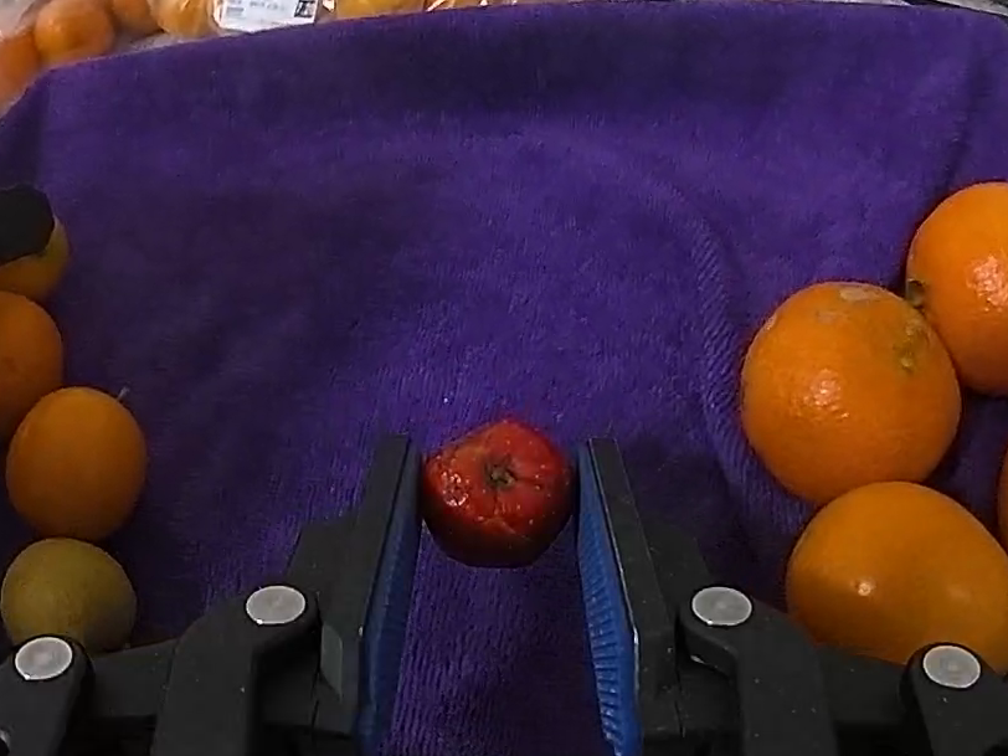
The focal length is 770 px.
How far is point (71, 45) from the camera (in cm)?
31.2
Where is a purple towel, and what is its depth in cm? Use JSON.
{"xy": [484, 193], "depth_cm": 20.4}
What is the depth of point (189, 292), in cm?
19.5
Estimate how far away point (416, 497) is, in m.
0.108
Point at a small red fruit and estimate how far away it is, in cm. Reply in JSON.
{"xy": [497, 493], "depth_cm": 10.7}
